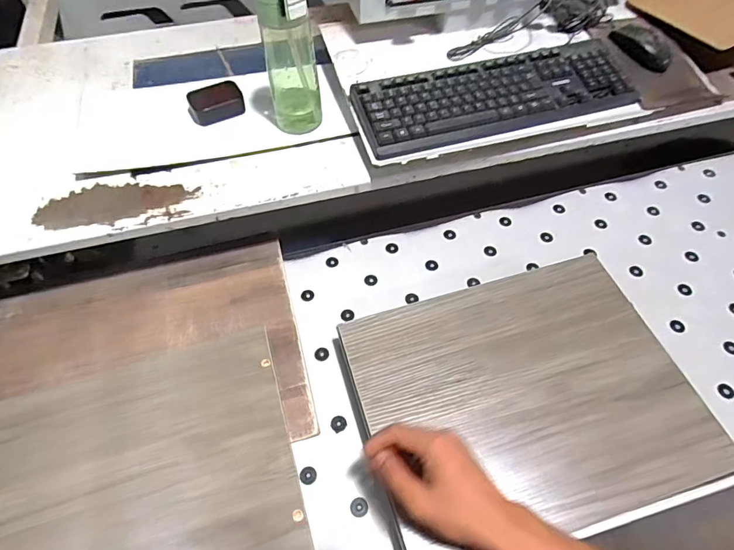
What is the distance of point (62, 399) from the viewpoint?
0.601 metres

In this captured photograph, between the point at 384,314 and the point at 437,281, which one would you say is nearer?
the point at 384,314

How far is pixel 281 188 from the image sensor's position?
642 millimetres

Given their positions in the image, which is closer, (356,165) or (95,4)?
(356,165)

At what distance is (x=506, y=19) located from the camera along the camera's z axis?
2.470 ft

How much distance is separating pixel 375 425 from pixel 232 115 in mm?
516

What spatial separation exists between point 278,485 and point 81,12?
113.2cm

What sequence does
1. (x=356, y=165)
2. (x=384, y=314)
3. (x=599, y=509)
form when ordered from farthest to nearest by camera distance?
(x=356, y=165), (x=384, y=314), (x=599, y=509)

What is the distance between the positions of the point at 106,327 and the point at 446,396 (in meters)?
0.489

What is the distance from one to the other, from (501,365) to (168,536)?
1.391 ft

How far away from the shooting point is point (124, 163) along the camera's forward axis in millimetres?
662

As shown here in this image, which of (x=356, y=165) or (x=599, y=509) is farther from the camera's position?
(x=356, y=165)

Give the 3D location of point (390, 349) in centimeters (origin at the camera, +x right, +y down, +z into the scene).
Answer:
(2.9, 9.2, 56.7)

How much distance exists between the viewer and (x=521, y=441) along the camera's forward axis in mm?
515

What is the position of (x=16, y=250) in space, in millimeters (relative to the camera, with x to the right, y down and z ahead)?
(-446, -32, 580)

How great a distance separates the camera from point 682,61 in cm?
73.1

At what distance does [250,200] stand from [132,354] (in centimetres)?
27.3

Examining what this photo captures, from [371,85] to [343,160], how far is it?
0.380ft

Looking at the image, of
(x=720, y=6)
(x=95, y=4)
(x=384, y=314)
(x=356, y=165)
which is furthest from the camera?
(x=95, y=4)

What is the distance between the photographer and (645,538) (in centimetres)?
133.0

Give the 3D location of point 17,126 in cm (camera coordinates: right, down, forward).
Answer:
(-52.6, -22.4, 68.7)

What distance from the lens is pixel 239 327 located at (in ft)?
2.146

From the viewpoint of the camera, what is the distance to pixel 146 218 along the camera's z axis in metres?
0.613
